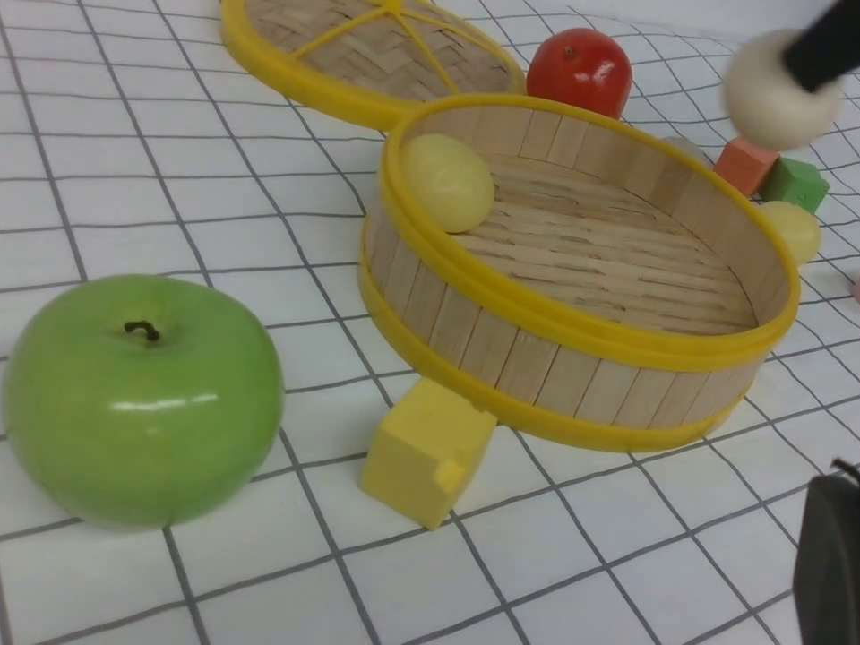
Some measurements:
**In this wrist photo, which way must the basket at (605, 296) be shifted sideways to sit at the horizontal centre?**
Left

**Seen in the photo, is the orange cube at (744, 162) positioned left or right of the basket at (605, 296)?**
Right

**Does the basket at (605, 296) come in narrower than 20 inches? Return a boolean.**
True

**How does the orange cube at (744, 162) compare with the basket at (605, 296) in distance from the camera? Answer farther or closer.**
Farther

